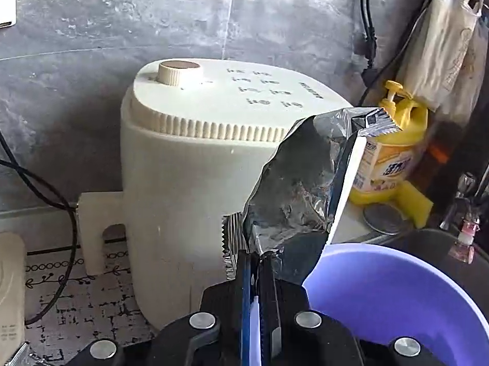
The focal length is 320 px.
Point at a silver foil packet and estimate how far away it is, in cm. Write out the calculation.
Position in the image: (286, 217)
Edges: (263, 167), (336, 212)
Size in pixels = sqrt((336 - 263)**2 + (212 - 167)**2) = 86 px
Real size ~ 3.6 cm
Depth = focal length * real size / size in pixels = 320 * 3.6 / 86 = 13.4 cm
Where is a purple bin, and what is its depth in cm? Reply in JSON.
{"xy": [381, 291], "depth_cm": 25.6}
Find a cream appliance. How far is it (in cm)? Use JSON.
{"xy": [203, 126], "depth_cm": 18.8}
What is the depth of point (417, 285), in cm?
23.8
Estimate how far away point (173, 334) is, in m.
0.073
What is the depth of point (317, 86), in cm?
30.9
